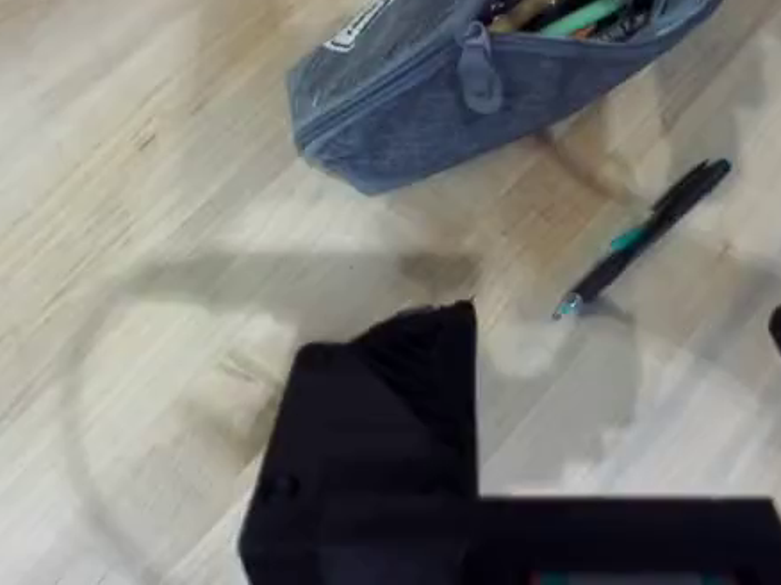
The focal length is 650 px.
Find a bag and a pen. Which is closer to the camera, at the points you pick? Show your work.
Bag: pixel (421, 88), depth ≈ 27.7 cm
Pen: pixel (707, 175), depth ≈ 38.9 cm
Comparison: 27.7 < 38.9
Closer to the camera: bag
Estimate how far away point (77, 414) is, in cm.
30.5
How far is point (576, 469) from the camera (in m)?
0.360
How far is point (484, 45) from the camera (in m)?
0.268
